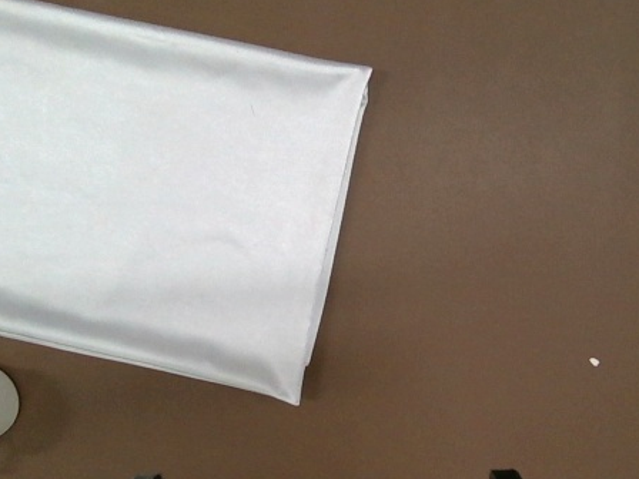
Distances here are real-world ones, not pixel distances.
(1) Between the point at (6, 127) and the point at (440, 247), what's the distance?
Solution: approximately 0.466 meters
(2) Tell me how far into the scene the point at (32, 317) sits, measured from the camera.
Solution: approximately 0.607 meters
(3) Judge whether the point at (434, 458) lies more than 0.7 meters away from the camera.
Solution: no
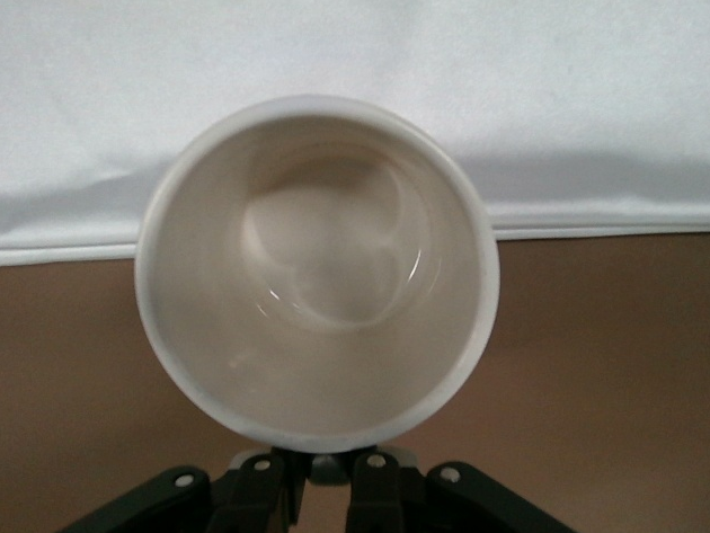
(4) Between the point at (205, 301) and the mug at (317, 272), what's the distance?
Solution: approximately 0.054 meters
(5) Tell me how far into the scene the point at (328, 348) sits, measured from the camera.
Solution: approximately 0.172 meters
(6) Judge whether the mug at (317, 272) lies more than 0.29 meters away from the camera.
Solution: no
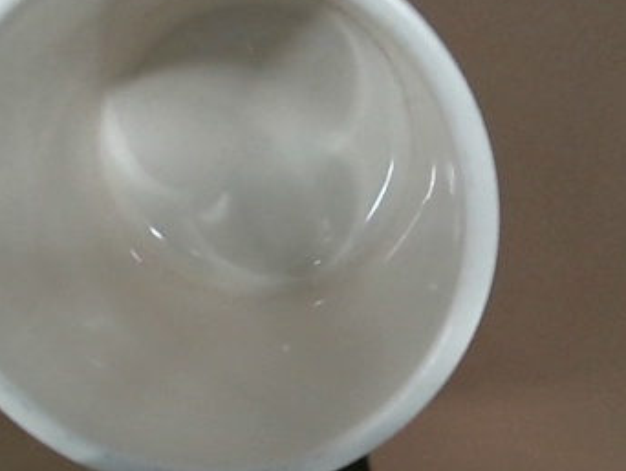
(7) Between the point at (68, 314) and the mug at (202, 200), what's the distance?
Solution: approximately 0.054 meters
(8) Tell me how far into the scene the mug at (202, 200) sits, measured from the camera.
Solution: approximately 0.187 meters
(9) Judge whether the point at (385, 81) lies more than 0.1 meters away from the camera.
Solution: yes
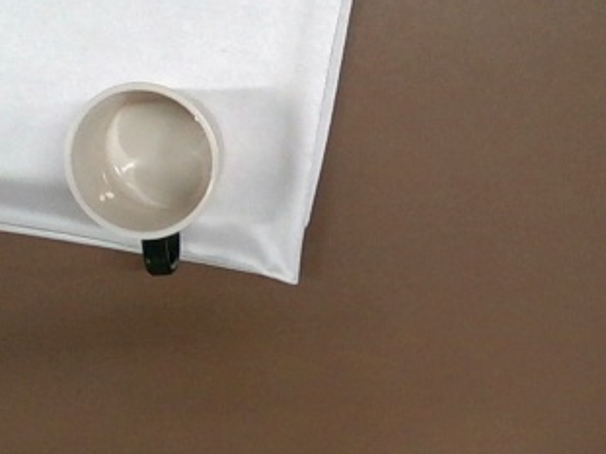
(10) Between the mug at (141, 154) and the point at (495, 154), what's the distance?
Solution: approximately 0.255 meters
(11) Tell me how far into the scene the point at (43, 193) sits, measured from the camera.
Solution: approximately 0.545 meters
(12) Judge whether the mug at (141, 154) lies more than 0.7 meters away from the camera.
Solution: no
